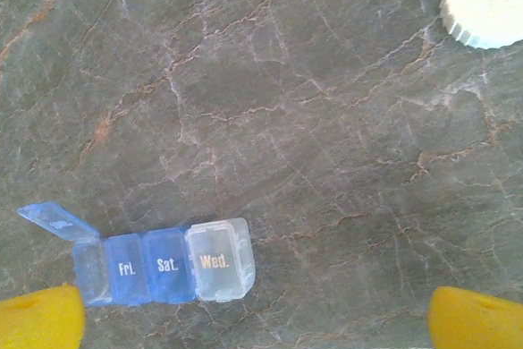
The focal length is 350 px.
[request] Shifting my gaze from the end lid at (54, 222) to the white cap at (490, 1) in this shot, do my eyes move right or left? Answer in JSON.
[reply] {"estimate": "right"}
[request] If the arm picks up the end lid at (54, 222) and sets it down on the white cap at (490, 1), is its sideways motion in the image leftward? Answer in JSON.
[reply] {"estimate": "no"}
[request] If objects in the photo were listed from top to bottom, which of the end lid at (54, 222) or the white cap at (490, 1) would come earlier? Answer in JSON.
[reply] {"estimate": "the white cap"}
[request] Printing this photo line by line beginning at the top, would the white cap at (490, 1) start printing earlier than the end lid at (54, 222)? Answer in JSON.
[reply] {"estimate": "yes"}
